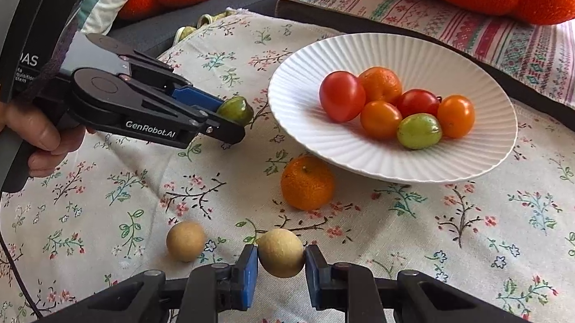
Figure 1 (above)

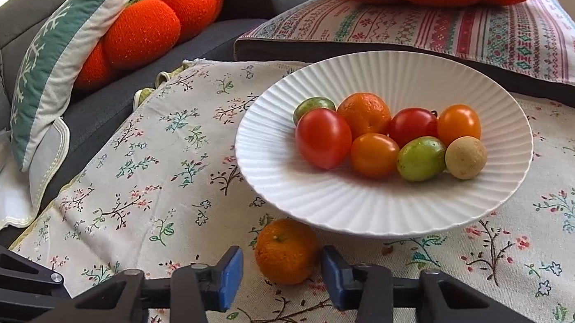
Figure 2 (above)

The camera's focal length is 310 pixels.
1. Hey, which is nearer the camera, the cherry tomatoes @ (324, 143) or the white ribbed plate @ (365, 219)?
white ribbed plate
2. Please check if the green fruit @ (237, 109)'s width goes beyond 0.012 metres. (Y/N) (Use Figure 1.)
Y.
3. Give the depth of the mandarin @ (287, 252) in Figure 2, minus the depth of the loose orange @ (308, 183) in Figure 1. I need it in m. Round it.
-0.05
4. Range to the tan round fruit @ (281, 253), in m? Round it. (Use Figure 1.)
0.14
